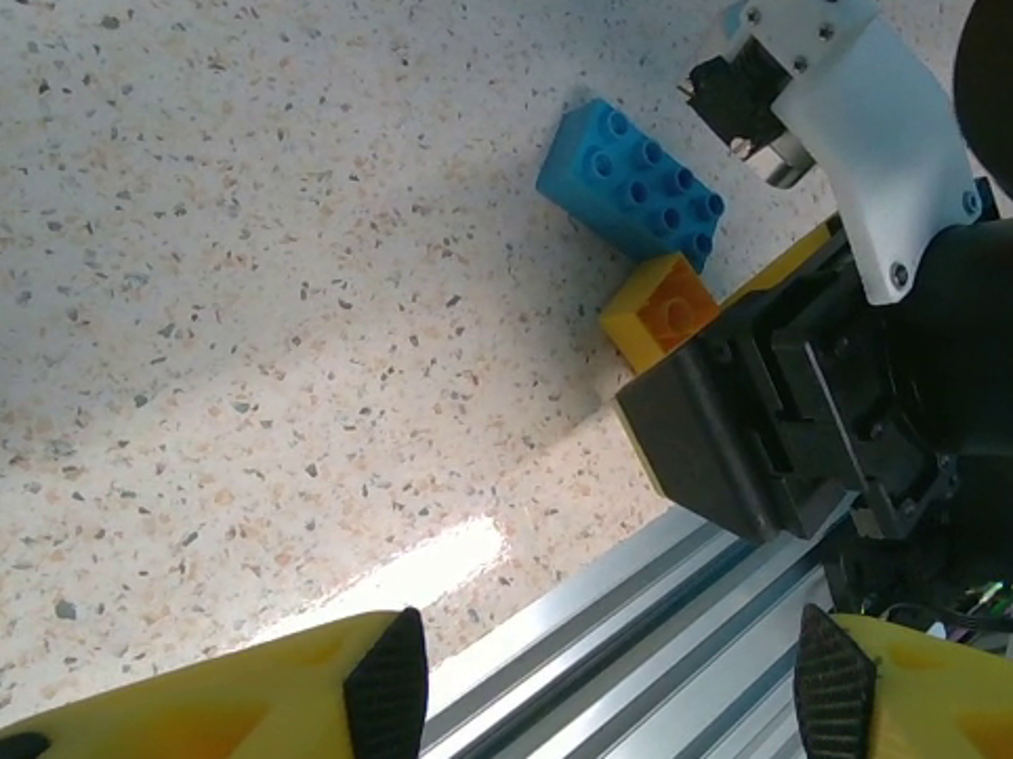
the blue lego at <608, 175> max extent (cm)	7
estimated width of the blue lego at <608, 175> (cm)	4
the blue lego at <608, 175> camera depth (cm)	26
